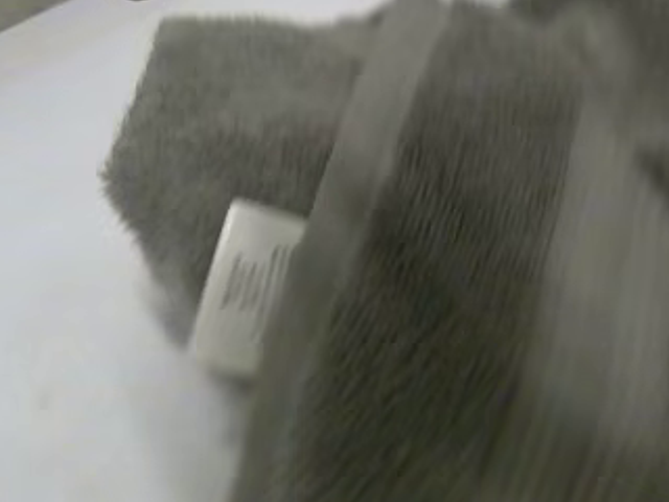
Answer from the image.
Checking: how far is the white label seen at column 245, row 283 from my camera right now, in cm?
23.1cm

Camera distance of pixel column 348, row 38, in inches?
11.5in

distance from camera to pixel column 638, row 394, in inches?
7.3in

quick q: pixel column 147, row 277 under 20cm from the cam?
no

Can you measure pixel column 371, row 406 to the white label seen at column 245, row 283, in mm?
53mm

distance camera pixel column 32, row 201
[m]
0.421m

